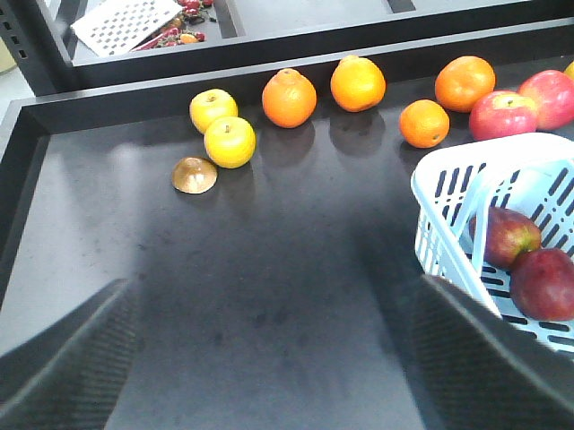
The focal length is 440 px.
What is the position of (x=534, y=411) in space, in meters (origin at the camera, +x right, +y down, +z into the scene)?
(0.041, 0.034, 0.072)

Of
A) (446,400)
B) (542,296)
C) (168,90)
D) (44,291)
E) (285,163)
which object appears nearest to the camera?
(446,400)

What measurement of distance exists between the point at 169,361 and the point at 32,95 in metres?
0.717

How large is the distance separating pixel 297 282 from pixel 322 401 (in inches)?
5.75

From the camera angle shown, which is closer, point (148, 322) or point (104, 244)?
point (148, 322)

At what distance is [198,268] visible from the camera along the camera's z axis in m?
0.595

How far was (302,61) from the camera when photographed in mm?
789

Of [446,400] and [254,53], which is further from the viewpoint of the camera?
[254,53]

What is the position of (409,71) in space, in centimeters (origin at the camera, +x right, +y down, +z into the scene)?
(24.7, -23.5, 83.0)

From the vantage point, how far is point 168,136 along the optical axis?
2.568ft

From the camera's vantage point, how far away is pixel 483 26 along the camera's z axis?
90.3cm

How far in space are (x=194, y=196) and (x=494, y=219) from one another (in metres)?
0.416

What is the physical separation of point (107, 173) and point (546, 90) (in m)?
0.695

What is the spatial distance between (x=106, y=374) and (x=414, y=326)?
0.081 m

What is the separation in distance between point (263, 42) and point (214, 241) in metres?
0.426

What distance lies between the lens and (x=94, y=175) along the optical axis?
2.383 ft

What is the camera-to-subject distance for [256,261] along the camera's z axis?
0.597m

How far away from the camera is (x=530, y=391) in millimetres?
73

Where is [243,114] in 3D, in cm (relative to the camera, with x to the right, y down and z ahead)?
(-6.1, -15.2, 80.9)

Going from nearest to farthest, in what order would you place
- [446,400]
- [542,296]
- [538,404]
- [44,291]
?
[538,404] < [446,400] < [542,296] < [44,291]

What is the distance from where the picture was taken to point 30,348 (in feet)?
0.277

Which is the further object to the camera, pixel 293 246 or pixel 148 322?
pixel 293 246

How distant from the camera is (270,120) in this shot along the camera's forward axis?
79.4 cm
